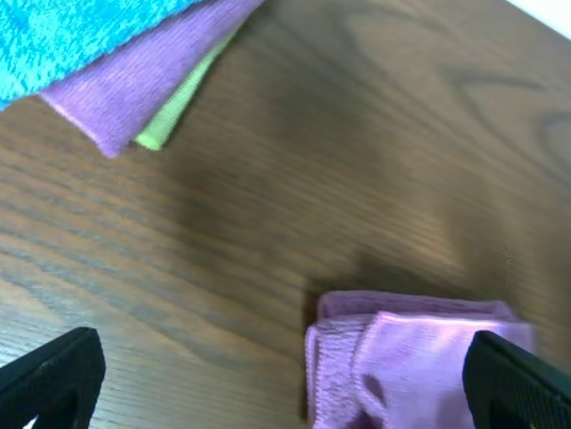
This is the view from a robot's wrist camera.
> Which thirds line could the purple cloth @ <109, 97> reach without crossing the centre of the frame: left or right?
Left
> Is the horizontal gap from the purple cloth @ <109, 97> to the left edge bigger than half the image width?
No
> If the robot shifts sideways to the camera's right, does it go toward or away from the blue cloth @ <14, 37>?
Away from
